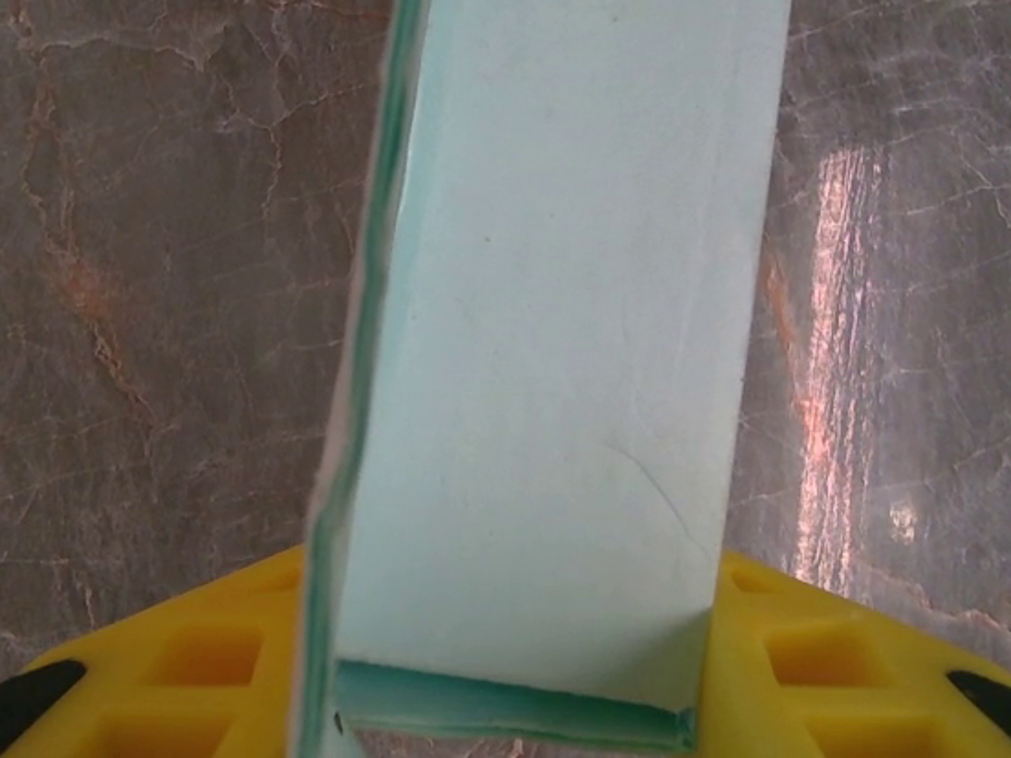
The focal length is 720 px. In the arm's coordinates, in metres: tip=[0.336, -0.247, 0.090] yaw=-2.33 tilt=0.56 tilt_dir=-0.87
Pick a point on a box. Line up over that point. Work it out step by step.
Box: at (565, 282)
Where the gripper would land: (509, 586)
Gap right in the image ≈ 0.004 m
Gap up in the image ≈ 0.036 m
Image right, in the arm's axes = (cos(yaw), sin(yaw)) = (cos(-2.33), sin(-2.33)) = (-0.688, -0.725)
Image up, in the arm's axes = (-sin(yaw), cos(yaw)) = (0.725, -0.688)
Move = gap right × image right + gap up × image up = 0.004 × (-0.688, -0.725) + 0.036 × (0.725, -0.688) = (0.023, -0.028) m
Goal = tip + move = (0.336, -0.247) + (0.023, -0.028) = (0.359, -0.275) m
Length of the move = √(0.023² + (-0.028)²) = 0.036 m
Lined up to begin with (within 0.02 m)? 0.036 ≥ 0.02, so no
